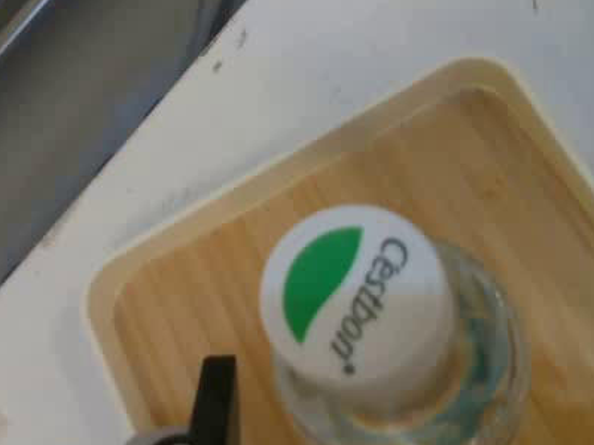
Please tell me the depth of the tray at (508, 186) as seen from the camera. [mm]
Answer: 341 millimeters
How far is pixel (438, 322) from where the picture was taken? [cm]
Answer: 14.8 centimeters
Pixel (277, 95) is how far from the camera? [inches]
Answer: 14.9 inches
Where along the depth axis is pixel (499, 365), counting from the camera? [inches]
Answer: 7.5 inches
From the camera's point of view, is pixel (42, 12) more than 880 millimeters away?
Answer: Nope
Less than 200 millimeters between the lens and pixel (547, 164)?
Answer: Nope
